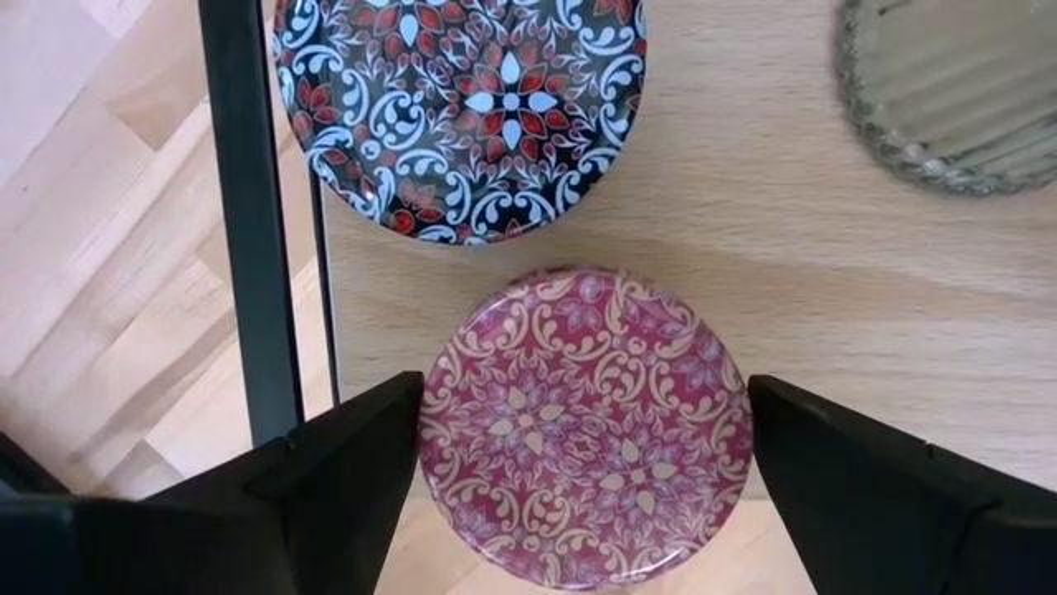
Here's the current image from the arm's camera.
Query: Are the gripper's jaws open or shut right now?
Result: Open, with an item between them
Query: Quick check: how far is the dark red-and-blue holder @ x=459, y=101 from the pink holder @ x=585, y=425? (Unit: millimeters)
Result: 57 millimeters.
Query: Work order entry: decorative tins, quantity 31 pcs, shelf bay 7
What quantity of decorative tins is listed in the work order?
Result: The work order lists 31 pcs of decorative tins.
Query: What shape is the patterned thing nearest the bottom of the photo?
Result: It looks round when seen from above.
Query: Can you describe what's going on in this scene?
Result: Looking down from above, a black gripper is positioned around a round item with a floral pattern. Another round, patterned item and part of a clear, ridged glass-like object sit nearby on a light wooden surface. A dark strip runs along the left side, with more pale wood beyond it.
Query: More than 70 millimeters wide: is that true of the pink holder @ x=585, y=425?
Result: No.
